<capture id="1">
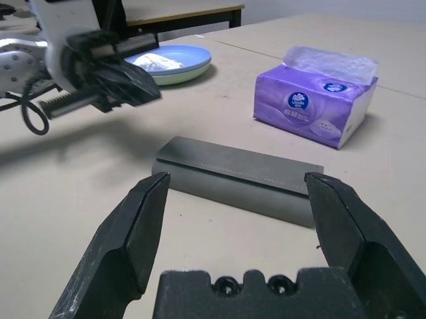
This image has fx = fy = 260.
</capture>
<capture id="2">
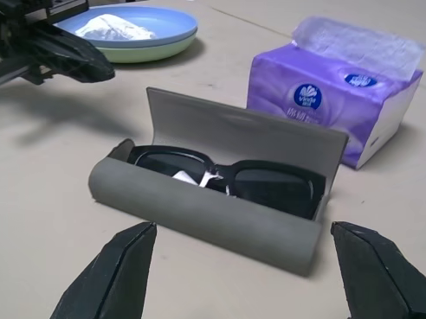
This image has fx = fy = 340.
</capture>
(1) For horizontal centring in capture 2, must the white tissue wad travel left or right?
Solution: Left
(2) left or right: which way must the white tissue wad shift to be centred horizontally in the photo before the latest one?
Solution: Left
